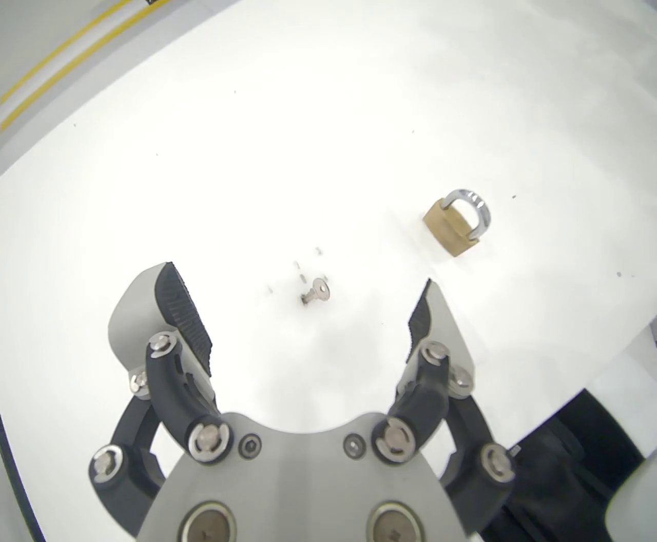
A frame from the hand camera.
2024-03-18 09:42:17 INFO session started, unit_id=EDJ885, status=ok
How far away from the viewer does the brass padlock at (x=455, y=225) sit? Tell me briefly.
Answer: It's roughly 18.8 cm from the lens.
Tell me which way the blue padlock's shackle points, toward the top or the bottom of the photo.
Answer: Toward the top, but the padlock is brass-coloured, not blue.
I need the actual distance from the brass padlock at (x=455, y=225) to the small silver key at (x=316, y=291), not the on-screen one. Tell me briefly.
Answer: roughly 12.3 cm
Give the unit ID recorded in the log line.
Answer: The unit ID is EDJ885.
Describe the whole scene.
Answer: A two-fingered robotic gripper reaches over a white surface where a small key lies between its fingers. A brass-coloured padlock with a silver shackle rests off to the right. Yellow stripes show in the upper left corner, and something black is at the lower right.
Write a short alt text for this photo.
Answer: A robotic gripper is poised over a white surface holding a small key and a padlock.
